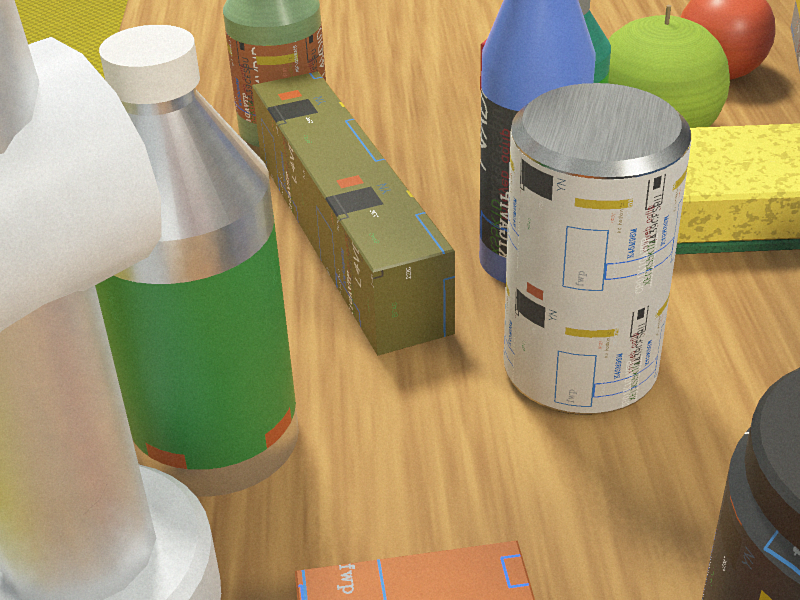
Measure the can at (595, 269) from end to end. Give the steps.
Physical span ≈ 13.3 cm
Edge pixels: (591, 414), (602, 83)
Apparent span = √((602 − 591)² + (414 − 83)²) = 331 px
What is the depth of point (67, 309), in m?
0.31
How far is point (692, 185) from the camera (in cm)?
55.2
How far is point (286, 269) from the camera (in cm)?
56.5
